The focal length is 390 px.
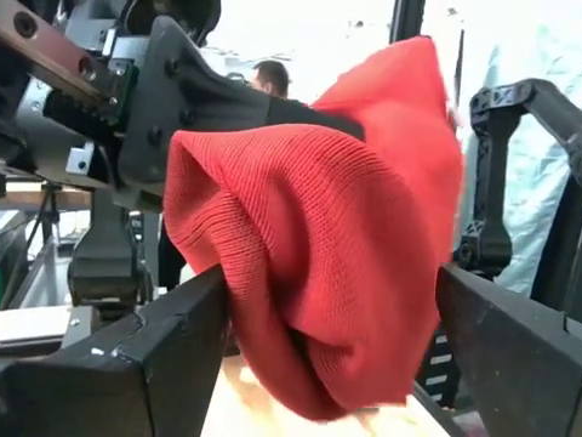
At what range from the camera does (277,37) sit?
4004 mm

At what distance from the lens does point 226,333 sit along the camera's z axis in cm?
9.9

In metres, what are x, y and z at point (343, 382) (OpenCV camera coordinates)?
(0.014, 0.043, 0.103)

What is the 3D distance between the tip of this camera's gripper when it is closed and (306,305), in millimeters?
15

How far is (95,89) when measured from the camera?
0.127 m

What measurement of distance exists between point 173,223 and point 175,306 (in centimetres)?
3.2

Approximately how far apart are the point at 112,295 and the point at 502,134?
650 millimetres

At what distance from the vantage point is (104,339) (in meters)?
0.067

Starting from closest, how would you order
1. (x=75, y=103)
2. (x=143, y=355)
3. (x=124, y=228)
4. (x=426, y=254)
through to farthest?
(x=143, y=355) < (x=426, y=254) < (x=75, y=103) < (x=124, y=228)

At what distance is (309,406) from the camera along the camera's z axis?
4.25 inches

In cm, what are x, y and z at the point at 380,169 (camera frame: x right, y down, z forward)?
(2.1, -1.2, 9.3)

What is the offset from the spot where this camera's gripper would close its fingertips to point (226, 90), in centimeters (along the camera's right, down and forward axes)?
(-3.6, -6.5, 3.1)

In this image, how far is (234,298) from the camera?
0.097 meters

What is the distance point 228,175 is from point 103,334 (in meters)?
0.042

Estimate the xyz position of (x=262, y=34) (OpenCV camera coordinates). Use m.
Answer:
(-0.289, -1.866, 4.002)

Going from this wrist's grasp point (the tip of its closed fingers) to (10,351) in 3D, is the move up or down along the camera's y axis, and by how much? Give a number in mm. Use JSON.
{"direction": "down", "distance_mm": 147}

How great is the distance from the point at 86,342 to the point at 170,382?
0.051ft

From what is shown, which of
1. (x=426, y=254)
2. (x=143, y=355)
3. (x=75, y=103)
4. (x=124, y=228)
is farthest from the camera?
(x=124, y=228)

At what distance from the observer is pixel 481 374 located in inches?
3.29

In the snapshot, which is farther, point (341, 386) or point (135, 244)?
point (135, 244)

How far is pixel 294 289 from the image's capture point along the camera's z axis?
0.324 feet

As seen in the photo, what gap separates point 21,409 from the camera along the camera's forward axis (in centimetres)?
3.7

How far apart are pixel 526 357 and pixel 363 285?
0.124 ft

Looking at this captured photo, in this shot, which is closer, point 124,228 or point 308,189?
point 308,189

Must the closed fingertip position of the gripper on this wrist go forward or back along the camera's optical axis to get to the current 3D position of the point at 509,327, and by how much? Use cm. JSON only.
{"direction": "back", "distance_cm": 3.6}

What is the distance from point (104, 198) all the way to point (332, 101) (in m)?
0.395

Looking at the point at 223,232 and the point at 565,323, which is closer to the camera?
the point at 565,323
